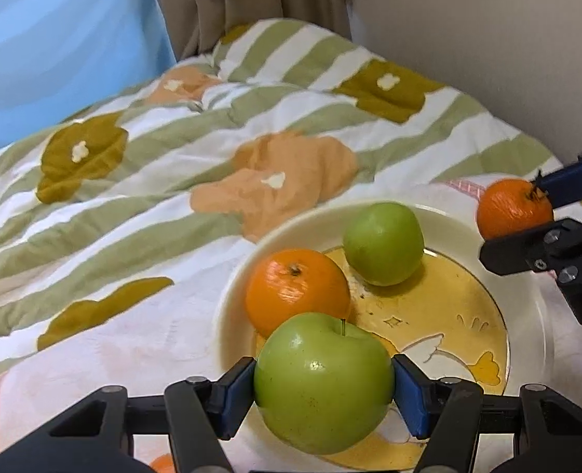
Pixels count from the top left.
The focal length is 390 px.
Of the plate at [226, 301] and the spot at [324, 66], which has the smaller depth? Answer: plate at [226, 301]
Distance of the spot at [324, 66] relative to the plate at [226, 301] (centimetres)? Leave out the unit. Answer: 80.9
Give me the depth of the spot at [519, 160]. [centimetres] Leave out the unit. Answer: 54.9
What's the camera depth reading for the spot at [368, 395] (centimetres)? Leave out the unit. Answer: 11.5
Where along the depth axis is the spot at [504, 345], counting from the camera (centimetres)? Leave out the unit. Answer: 20.7
From where this photo was taken, how far away is the spot at [106, 67] (centimetres)? Leave out the unit. Answer: 113.5
Estimate the camera's range to the spot at [199, 170]. [centimetres] Leave out the unit. Answer: 67.6
